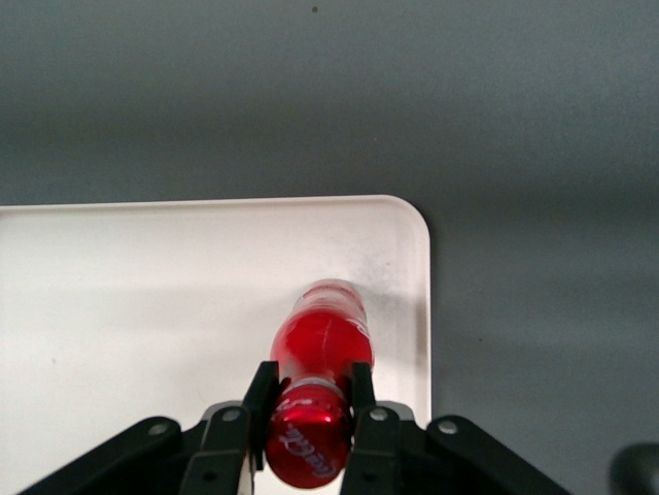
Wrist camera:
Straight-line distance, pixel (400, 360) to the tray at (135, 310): 217mm.
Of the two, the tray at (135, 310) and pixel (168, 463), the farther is the tray at (135, 310).
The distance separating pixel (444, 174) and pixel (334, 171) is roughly 84mm.
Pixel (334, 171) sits 308mm from the camera.
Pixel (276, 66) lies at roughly 308mm from the camera.
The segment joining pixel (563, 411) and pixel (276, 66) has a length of 347mm.
